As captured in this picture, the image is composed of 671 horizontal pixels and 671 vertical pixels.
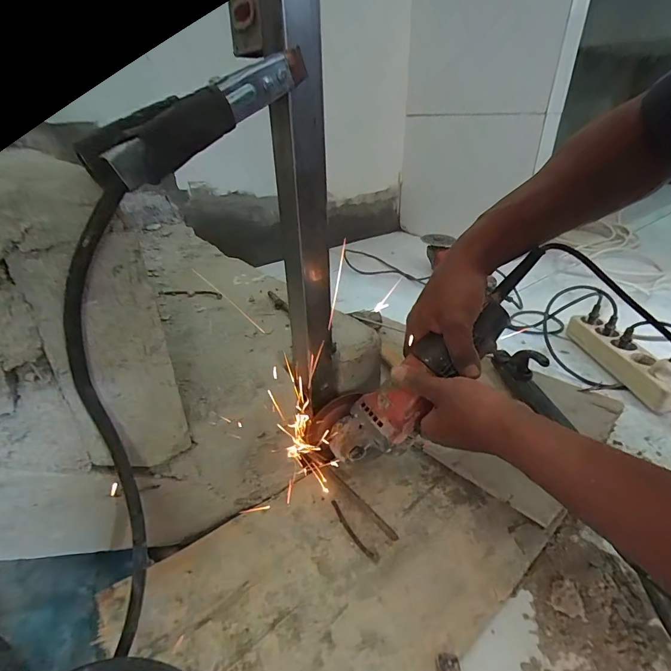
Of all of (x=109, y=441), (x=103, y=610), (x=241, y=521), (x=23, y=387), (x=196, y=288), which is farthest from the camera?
(x=196, y=288)

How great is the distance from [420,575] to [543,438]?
0.603ft

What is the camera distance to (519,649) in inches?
12.82

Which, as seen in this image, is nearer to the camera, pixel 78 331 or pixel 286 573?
pixel 78 331

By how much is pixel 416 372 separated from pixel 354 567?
202 mm

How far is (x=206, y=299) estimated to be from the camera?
575 mm

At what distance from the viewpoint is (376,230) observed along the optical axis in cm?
140.0

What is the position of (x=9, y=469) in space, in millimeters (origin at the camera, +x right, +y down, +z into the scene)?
(-225, 92, 263)

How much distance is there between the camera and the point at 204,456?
1.190 ft

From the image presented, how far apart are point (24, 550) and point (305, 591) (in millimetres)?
233

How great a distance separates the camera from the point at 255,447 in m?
0.40

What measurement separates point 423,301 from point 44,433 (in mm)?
353

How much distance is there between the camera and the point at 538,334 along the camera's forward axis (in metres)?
0.74

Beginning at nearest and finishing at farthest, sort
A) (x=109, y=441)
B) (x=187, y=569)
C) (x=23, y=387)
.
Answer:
(x=23, y=387) < (x=109, y=441) < (x=187, y=569)

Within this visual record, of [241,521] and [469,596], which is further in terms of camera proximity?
[241,521]

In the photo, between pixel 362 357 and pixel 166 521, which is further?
pixel 362 357

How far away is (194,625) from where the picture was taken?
0.33m

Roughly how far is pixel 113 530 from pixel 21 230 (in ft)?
0.85

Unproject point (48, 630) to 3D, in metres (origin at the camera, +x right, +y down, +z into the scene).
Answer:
(-0.254, 0.261, 0.338)

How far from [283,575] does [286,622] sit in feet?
0.13

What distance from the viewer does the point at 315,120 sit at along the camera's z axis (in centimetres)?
31.1

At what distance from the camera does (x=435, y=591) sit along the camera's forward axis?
0.36 meters

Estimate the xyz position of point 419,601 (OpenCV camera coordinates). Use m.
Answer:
(0.077, 0.244, 0.350)
